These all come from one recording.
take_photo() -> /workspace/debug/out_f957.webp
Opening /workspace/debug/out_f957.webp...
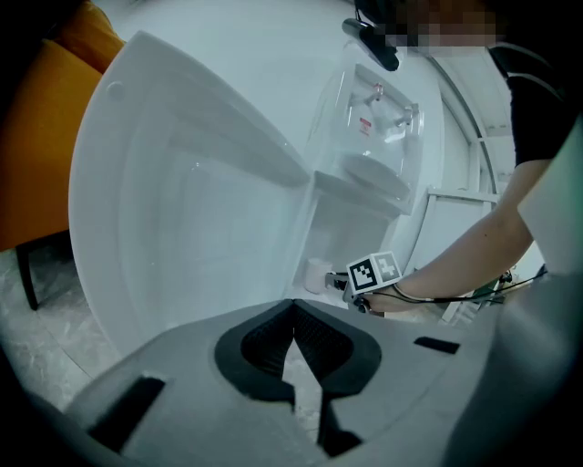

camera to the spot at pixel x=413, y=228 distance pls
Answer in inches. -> ~31.9 inches
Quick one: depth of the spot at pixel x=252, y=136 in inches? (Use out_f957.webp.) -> ~4.8 inches
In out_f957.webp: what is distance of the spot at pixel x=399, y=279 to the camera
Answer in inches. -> ~8.4 inches
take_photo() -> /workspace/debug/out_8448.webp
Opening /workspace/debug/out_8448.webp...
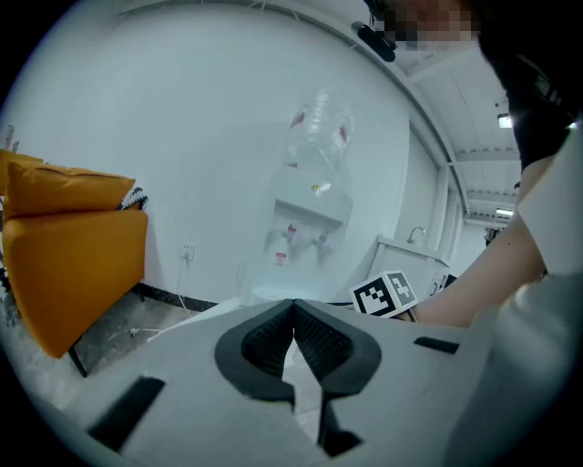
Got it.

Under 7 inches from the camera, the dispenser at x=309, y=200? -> no
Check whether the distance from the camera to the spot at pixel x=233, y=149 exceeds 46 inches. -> no
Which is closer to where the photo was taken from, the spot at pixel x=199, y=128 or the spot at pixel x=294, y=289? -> the spot at pixel x=294, y=289
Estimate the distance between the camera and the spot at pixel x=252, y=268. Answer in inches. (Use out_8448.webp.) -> ~15.7 inches
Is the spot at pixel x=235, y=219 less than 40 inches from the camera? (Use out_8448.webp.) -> yes
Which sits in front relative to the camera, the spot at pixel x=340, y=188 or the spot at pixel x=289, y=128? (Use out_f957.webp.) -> the spot at pixel x=340, y=188
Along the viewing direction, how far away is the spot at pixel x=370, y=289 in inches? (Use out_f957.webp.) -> ~8.7 inches
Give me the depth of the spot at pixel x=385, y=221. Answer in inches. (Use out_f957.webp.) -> ~13.6 inches
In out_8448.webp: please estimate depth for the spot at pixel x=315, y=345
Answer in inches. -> ~3.0 inches
